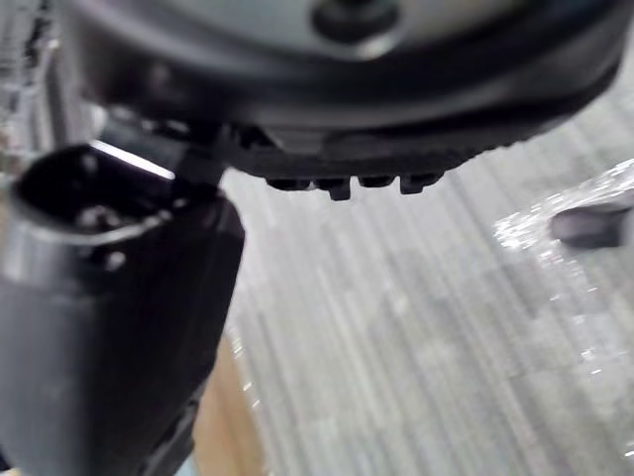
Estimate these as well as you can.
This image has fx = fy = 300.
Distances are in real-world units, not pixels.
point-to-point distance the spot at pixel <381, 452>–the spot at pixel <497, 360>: 16 in
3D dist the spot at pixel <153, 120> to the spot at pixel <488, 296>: 30 in
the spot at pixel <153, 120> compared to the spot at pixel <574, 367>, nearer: the spot at pixel <153, 120>
